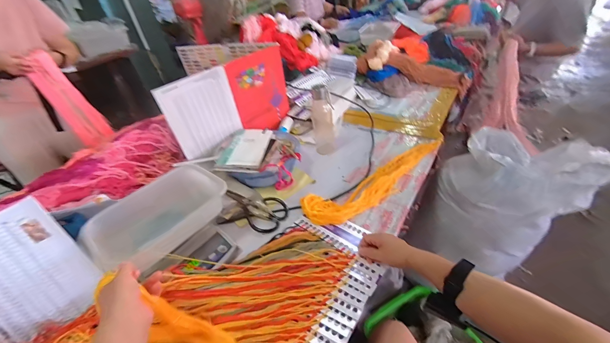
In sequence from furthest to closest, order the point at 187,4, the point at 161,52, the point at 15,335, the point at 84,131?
the point at 161,52, the point at 187,4, the point at 84,131, the point at 15,335

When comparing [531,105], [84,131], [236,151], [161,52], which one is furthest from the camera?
[161,52]

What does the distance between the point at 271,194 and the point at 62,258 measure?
481mm

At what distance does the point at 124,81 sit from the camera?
217.5 centimetres

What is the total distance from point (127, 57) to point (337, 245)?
2.198m

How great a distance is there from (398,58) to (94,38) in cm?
189.3

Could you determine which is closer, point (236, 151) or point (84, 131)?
point (236, 151)

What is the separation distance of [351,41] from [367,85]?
60.1 centimetres

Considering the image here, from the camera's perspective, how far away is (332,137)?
0.892 meters

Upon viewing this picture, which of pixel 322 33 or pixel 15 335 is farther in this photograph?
pixel 322 33

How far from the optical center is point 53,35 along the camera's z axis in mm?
1051

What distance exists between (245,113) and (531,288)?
1368 mm

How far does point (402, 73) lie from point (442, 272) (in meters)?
0.992

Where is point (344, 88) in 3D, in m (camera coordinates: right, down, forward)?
(0.169, -0.357, 1.145)

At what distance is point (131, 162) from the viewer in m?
0.876

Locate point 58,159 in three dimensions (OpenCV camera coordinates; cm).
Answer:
(-110.9, -5.4, 119.6)

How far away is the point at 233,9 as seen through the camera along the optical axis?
2421 mm

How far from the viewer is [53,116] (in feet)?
3.561

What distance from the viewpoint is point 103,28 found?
171.7 cm

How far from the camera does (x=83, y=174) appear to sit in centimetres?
82.6

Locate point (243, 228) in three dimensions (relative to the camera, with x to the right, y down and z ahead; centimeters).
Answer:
(-16.4, 15.3, 71.2)

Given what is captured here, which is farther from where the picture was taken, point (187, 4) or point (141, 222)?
point (187, 4)

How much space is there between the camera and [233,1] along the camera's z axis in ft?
7.786
